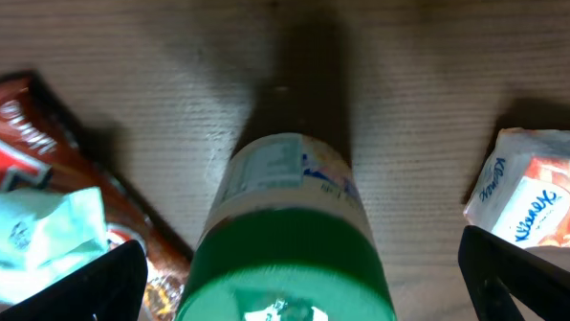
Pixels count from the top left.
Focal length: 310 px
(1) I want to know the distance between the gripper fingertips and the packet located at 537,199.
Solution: 112 mm from the fingertips.
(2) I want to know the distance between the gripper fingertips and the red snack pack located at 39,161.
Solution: 120 mm from the fingertips.
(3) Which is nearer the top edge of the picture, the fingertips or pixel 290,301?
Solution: The fingertips are closer to the top edge than pixel 290,301.
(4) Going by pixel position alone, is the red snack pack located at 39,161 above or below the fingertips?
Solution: The red snack pack located at 39,161 appears above the fingertips in the photo.
